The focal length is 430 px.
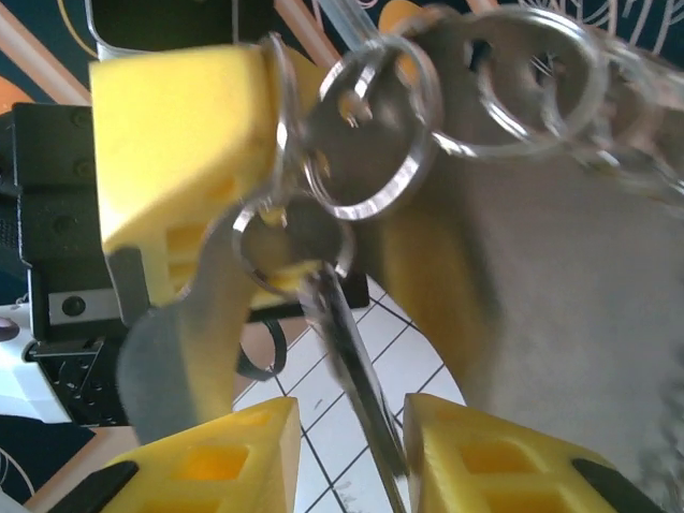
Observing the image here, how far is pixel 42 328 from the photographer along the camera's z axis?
0.118 meters

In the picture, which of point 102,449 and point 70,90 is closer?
point 70,90

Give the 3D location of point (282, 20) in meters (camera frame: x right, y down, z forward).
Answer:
(-0.097, -0.385, 0.693)

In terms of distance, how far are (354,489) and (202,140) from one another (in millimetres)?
457

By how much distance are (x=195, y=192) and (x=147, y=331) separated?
0.047 m

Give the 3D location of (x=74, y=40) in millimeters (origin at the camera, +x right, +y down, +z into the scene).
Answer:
(-376, -304, 594)

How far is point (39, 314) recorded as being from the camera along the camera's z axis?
117 millimetres

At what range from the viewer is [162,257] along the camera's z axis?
2.98 inches

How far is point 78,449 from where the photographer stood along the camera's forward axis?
69.6 centimetres

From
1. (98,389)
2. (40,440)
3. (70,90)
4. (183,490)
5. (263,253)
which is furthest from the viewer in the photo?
(40,440)

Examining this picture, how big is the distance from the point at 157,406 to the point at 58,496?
32.17 inches

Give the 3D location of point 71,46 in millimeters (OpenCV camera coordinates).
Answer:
(-381, -295, 594)

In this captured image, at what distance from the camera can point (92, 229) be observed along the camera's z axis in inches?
4.72

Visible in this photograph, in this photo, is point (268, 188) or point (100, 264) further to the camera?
point (100, 264)

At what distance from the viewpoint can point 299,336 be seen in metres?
0.749

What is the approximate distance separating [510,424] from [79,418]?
0.229 m

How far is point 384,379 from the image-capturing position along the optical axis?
530 millimetres

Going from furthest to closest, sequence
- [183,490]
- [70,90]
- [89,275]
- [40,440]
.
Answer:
[40,440]
[70,90]
[89,275]
[183,490]

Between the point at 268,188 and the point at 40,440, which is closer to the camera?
the point at 268,188

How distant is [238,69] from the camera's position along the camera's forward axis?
60 mm

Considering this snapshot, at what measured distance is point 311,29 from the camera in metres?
0.713

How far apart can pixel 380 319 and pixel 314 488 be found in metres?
0.249

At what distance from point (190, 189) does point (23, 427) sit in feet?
2.667
